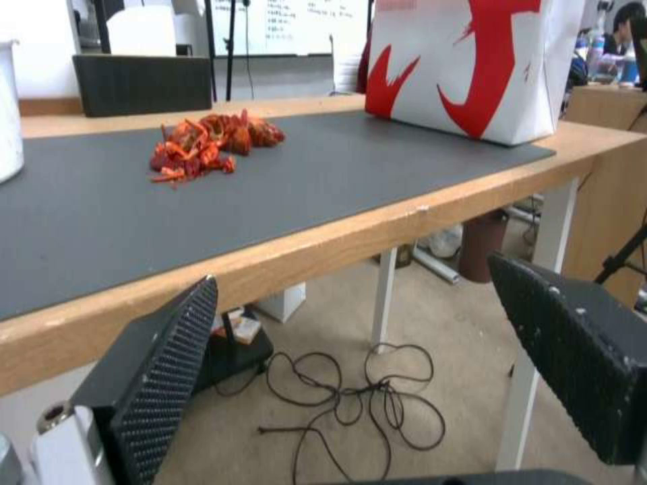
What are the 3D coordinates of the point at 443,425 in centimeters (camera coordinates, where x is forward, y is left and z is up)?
(112.6, -41.6, -47.0)

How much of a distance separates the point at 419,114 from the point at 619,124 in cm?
141.3

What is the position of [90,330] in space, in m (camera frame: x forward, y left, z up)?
(0.158, 0.114, -0.032)

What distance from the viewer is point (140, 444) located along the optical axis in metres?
0.074

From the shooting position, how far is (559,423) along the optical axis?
118.3 centimetres

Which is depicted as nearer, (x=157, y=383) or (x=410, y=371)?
(x=157, y=383)

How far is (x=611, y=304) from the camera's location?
81mm

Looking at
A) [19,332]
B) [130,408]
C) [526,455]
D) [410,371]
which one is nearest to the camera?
[130,408]

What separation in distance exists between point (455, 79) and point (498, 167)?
17.9 cm

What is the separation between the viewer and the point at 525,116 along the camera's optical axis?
0.452 metres

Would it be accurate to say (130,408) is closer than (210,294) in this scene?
Yes

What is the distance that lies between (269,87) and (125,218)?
301.5cm

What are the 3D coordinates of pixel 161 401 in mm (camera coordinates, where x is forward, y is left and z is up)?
(81, 41, -30)

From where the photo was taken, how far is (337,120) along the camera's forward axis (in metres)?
0.600

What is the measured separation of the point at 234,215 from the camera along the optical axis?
0.248m

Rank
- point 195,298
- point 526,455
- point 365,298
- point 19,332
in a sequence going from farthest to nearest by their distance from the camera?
1. point 365,298
2. point 526,455
3. point 19,332
4. point 195,298

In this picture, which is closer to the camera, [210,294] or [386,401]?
[210,294]

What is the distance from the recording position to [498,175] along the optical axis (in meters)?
0.352

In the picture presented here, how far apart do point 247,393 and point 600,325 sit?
3.909 feet

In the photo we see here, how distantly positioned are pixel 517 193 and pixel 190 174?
1.127 ft

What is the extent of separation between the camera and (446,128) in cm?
53.7

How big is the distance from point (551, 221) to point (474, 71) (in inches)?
15.40

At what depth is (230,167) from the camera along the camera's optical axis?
331mm
